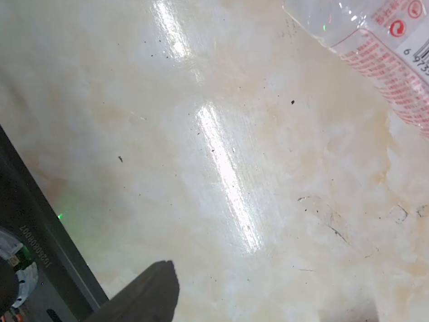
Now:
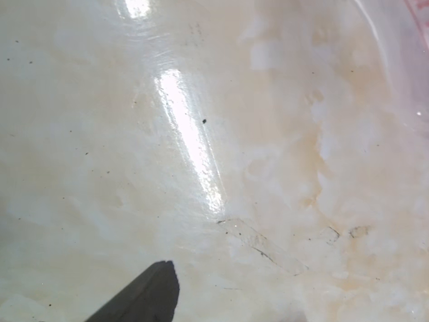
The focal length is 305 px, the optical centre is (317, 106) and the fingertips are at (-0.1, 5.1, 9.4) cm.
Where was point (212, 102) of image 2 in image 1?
[300, 85]
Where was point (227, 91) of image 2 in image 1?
[312, 74]
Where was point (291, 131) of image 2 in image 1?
[364, 108]
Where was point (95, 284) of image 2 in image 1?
[190, 261]
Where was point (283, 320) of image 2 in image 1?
[354, 308]
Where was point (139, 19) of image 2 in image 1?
[249, 17]
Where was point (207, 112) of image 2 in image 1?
[295, 94]
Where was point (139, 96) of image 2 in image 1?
[243, 82]
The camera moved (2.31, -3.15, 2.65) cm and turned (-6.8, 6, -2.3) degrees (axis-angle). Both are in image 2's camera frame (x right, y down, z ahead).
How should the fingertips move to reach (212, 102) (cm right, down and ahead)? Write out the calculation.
In image 1: (300, 85)
Lens distortion: small
With the camera's turn undone = (300, 85) rotated by (6.8, -6, 2.3) degrees = (269, 46)
Shift in x = 269 - 212 = 57 px
Pixels from centre = 269 - 317 = -48 px
Depth = (focal length · move right - pixels from centre · move ahead) / shift = (305 · 2.31 - (-48) · 2.65) / 57 = (704.55 - (-127.2)) / 57 = 831.75 / 57 = 14.6 cm
Right of the camera = (x - centre x) · depth / focal length = (212 - 317) · 14.6 / 305 = -5.0 cm
Down from the camera = (y - centre y) · depth / focal length = (102 - 106) · 14.6 / 305 = -0.2 cm
Offset = (right, down, depth) - fingertips = (-5.0, -0.2, 14.6) - (-0.1, 5.1, 9.4) = (-4.9, -5.3, 5.2) cm
Is that point where the fingertips would close? no
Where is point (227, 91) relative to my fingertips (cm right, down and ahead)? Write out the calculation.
In image 1: (312, 74)
Lens distortion: small
With the camera's turn undone = (312, 74) rotated by (6.8, -6, 2.3) degrees = (281, 36)
Shift in y = 36 - 91 = -55 px
Pixels from centre = 36 - 106 = -70 px
Depth = (focal length · move down - pixels from centre · move ahead) / shift = (305 · (-3.15) - (-70) · 2.65) / (-55) = (-960.75 - (-185.5)) / (-55) = -775.25 / (-55) = 14.1 cm
Right of the camera = (x - centre x) · depth / focal length = (227 - 317) · 14.1 / 305 = -4.2 cm
Down from the camera = (y - centre y) · depth / focal length = (91 - 106) · 14.1 / 305 = -0.7 cm
Offset = (right, down, depth) - fingertips = (-4.2, -0.7, 14.1) - (-0.1, 5.1, 9.4) = (-4.1, -5.8, 4.7) cm
Is that point where the fingertips would close? no
